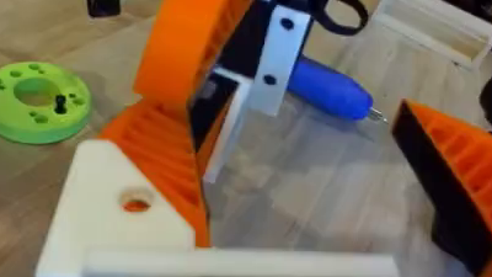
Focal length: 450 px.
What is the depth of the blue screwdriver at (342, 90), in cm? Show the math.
Physical size ≈ 4.4 cm
Endpoints: (331, 113), (349, 77)
Size in the image = √((349 - 331)² + (113 - 77)²) = 40 px
Depth = focal length × physical size / size in the image = 450 × 4.4 / 40 = 49.5 cm
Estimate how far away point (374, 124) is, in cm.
51.6
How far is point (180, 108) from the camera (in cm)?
14.5
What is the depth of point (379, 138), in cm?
49.8
